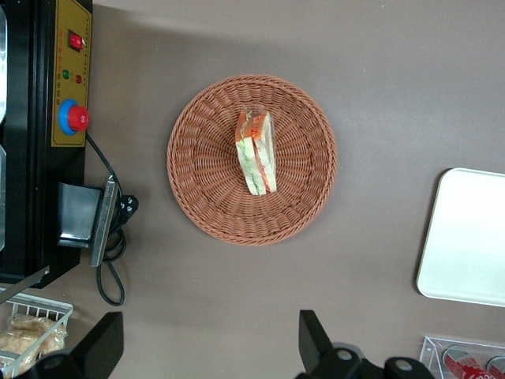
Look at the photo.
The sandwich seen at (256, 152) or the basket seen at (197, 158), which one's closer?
The sandwich, I think.
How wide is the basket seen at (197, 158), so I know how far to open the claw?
Roughly 29.0 centimetres.
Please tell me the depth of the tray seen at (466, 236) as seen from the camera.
Roughly 59.6 centimetres.
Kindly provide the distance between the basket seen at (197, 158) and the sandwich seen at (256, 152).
Approximately 14.7 centimetres.
